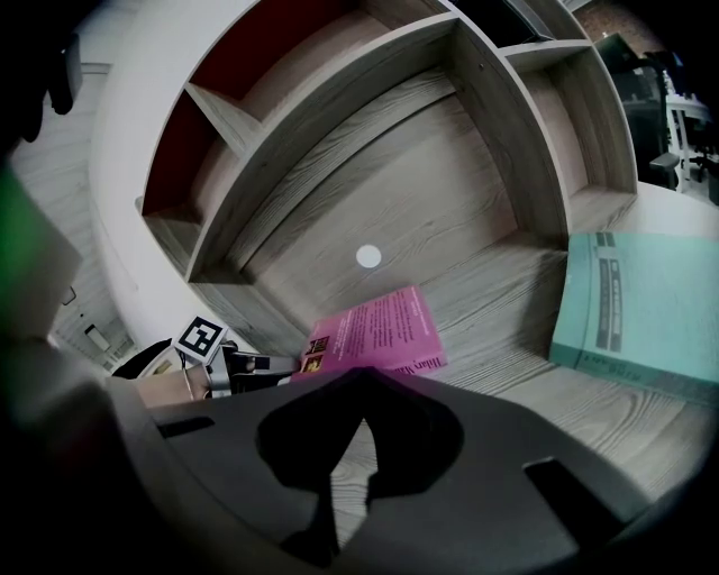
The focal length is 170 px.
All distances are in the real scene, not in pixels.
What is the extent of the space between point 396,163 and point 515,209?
238 millimetres

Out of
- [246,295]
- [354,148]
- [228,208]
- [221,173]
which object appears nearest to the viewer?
[228,208]

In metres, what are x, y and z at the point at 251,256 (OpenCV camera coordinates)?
(-0.272, -0.073, 0.366)

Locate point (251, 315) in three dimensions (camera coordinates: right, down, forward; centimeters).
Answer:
(-27.8, 7.1, 37.5)

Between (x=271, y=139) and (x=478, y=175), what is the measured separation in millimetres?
320

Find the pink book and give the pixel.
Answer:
[375, 332]

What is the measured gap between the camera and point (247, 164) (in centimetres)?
15.5

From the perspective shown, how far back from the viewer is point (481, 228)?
0.914ft

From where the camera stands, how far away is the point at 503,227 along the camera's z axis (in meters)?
0.268

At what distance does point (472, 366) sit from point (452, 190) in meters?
0.277

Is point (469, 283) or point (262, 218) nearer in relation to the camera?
point (469, 283)

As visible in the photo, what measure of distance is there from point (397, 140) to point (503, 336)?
1.057ft

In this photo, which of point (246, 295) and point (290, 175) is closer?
point (290, 175)

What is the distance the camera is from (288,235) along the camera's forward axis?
0.334 m

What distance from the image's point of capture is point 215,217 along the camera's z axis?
0.193m

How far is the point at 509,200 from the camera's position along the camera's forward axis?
0.787 ft

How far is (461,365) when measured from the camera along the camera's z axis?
0.570ft

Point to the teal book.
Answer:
(646, 310)

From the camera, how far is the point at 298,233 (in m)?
0.330
